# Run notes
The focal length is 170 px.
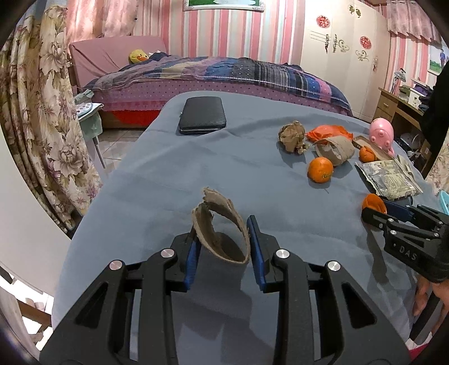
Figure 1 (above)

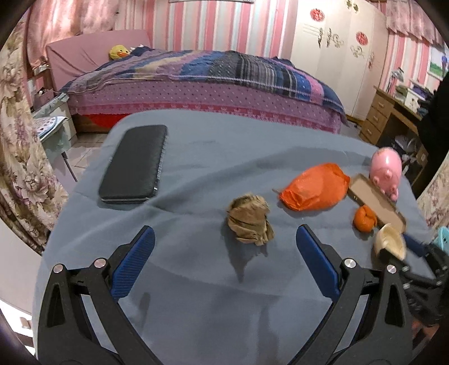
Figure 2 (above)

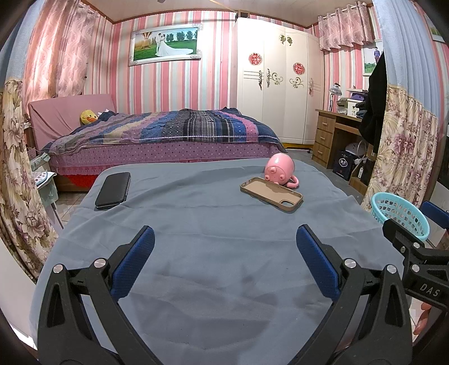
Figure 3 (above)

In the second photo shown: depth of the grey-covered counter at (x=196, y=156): 10 in
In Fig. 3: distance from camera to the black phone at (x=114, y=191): 15 in
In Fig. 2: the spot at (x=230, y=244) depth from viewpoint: 6 in
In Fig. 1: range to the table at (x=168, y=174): 8 in
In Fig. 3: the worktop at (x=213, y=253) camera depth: 10 in
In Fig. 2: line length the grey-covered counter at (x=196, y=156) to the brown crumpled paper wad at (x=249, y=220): 5 in
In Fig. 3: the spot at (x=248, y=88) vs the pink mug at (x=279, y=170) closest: The pink mug at (x=279, y=170)
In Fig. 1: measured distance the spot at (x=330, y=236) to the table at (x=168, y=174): 7 in
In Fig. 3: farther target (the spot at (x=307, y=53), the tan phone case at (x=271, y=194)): The spot at (x=307, y=53)
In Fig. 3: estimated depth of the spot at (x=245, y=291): 7 in
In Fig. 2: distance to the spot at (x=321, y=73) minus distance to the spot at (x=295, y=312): 65 in
